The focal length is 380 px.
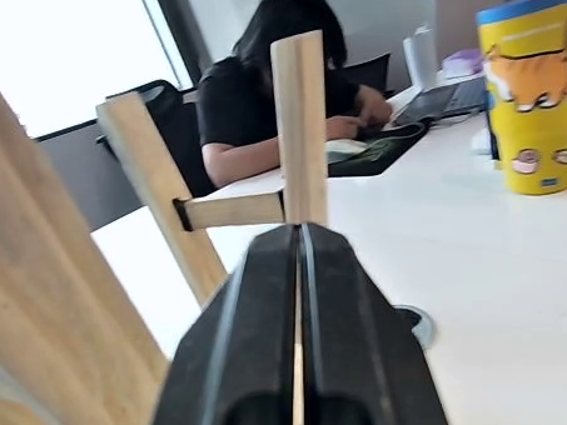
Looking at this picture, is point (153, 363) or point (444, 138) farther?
point (444, 138)

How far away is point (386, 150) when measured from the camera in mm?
759

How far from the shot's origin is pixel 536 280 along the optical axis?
0.307 meters

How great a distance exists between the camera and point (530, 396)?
0.220 metres

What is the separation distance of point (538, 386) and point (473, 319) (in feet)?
0.224

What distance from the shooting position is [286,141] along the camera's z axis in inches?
5.15

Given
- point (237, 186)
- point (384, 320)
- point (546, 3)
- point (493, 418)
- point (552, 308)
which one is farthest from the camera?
point (237, 186)

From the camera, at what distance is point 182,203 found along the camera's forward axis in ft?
0.635

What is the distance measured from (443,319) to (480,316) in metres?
0.026

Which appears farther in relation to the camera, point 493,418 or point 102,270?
point 493,418

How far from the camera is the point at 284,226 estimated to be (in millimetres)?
93

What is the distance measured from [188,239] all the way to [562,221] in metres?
0.362

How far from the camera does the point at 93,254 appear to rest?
14.3cm

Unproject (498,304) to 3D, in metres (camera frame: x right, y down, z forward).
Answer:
(0.168, 0.072, 0.294)

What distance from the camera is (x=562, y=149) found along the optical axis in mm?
404

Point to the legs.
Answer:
(302, 115)

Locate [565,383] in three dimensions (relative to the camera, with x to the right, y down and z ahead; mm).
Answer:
(167, 101, 221)

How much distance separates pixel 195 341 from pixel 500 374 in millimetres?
246
